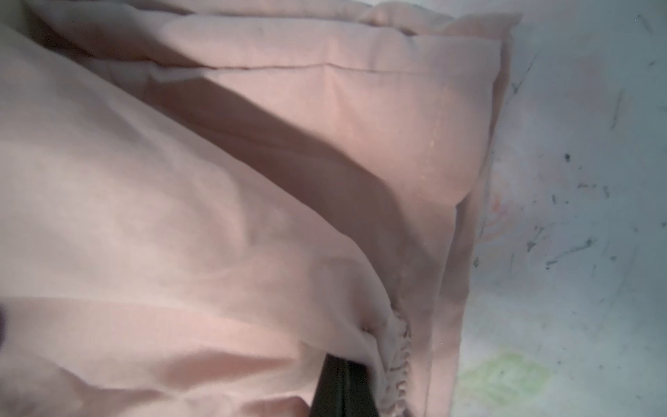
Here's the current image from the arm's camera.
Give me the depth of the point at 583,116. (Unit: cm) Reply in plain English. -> It's 11.6 cm away.
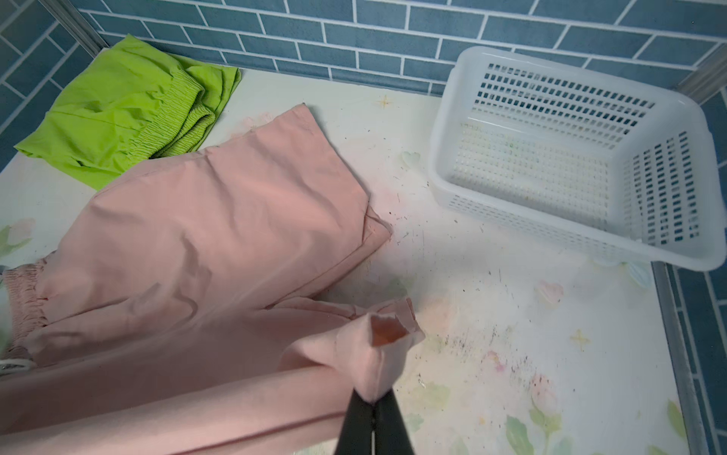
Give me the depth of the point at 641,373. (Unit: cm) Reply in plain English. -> It's 33.4 cm away.
